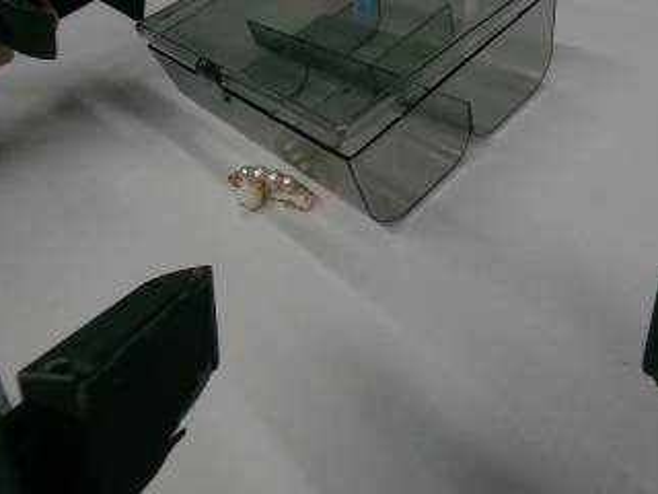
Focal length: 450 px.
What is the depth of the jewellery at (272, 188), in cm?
22.5
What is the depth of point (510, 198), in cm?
18.3
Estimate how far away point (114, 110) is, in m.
0.314
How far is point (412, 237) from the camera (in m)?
0.183
